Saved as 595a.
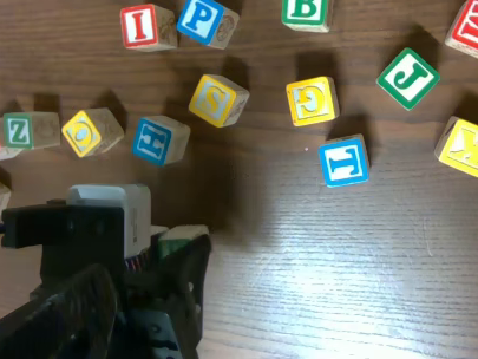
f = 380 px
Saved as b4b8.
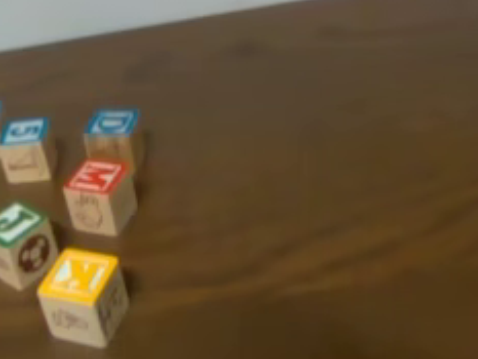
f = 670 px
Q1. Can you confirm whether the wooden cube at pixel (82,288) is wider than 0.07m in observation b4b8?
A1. nope

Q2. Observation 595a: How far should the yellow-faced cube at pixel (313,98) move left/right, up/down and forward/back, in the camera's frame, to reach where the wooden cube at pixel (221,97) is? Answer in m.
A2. left 0.067, up 0.003 and forward 0.016

